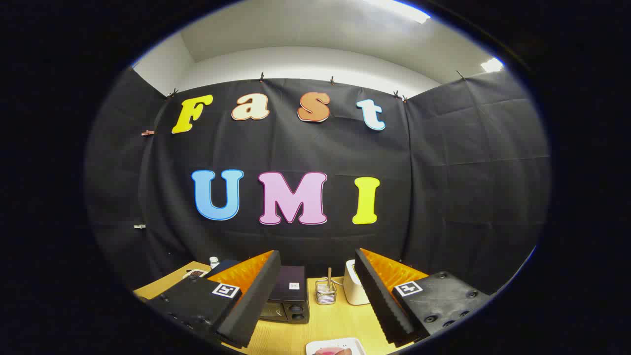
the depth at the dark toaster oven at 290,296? 33.0 centimetres
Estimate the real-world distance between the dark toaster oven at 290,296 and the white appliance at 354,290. 23.4 centimetres
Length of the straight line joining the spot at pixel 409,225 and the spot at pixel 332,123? 91.3 centimetres
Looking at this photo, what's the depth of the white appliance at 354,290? 42.9 centimetres
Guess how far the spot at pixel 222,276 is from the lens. 8.0 centimetres
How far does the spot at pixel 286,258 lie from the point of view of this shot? 79.3 centimetres
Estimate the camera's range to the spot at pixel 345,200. 87.9 centimetres
